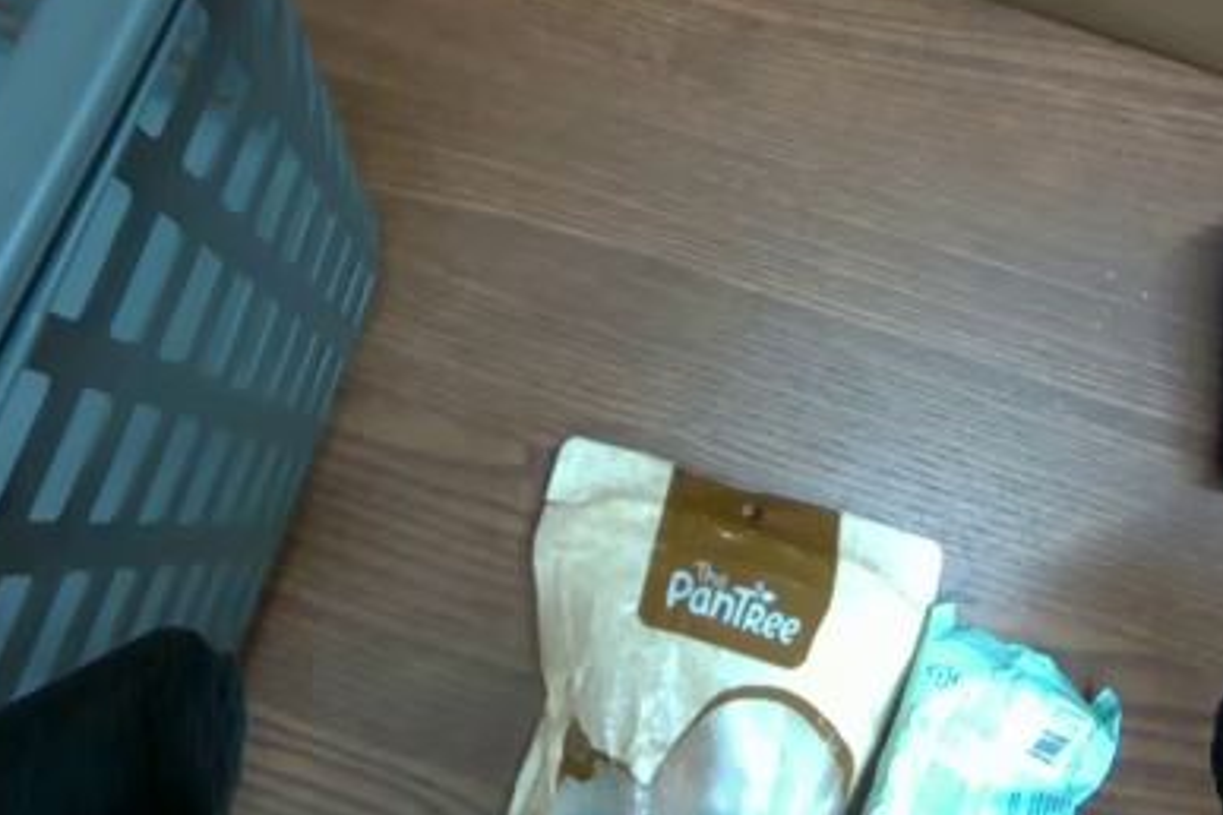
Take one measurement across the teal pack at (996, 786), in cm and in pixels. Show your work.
Physical span ≈ 7.4 cm
Edge pixels: (886, 746), (1074, 814)
Apparent span = √((1074 − 886)² + (814 − 746)²) = 200 px
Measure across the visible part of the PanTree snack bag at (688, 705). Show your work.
Physical span ≈ 12.2 cm
Edge pixels: (545, 669), (870, 751)
Apparent span = √((870 − 545)² + (751 − 669)²) = 335 px
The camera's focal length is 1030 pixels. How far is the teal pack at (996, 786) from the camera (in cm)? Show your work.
Depth = focal length × physical span / apparent span = 1030 × 7.4 / 200 = 38.1 cm
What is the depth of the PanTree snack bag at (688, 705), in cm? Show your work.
Depth = focal length × physical span / apparent span = 1030 × 12.2 / 335 = 37.5 cm
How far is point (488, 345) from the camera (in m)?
0.415
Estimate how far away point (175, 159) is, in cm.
20.8
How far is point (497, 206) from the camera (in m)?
0.428
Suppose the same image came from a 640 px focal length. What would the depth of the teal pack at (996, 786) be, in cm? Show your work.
Depth = focal length × physical span / apparent span = 640 × 7.4 / 200 = 23.7 cm
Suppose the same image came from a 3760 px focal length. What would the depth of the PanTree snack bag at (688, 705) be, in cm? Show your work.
Depth = focal length × physical span / apparent span = 3760 × 12.2 / 335 = 136.9 cm
